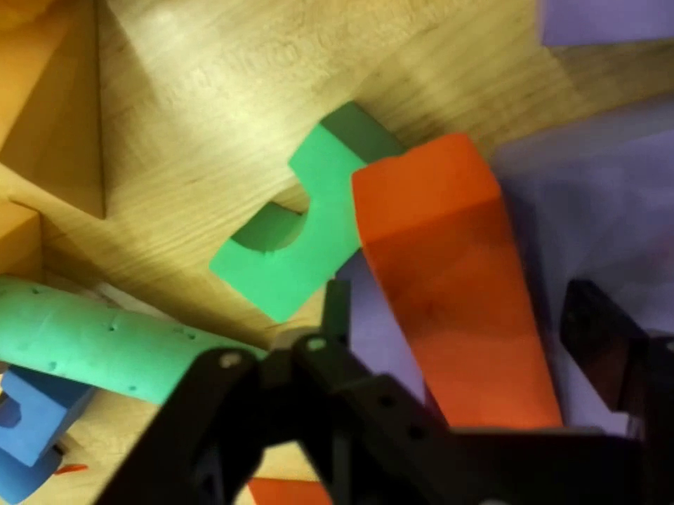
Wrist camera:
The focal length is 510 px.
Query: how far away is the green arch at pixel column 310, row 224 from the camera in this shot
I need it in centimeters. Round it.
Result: 17
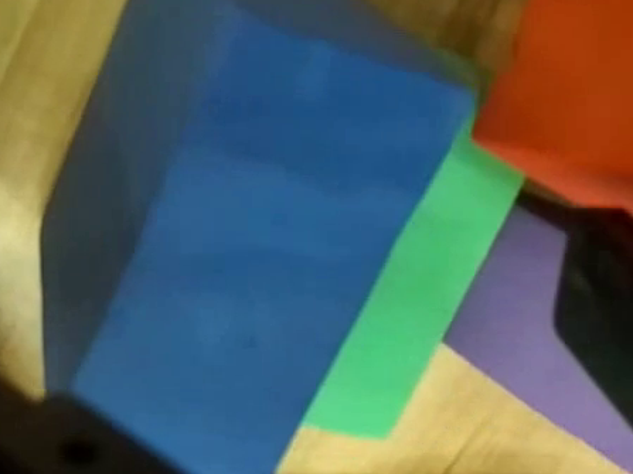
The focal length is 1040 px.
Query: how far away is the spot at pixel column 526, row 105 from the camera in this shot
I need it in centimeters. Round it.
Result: 17
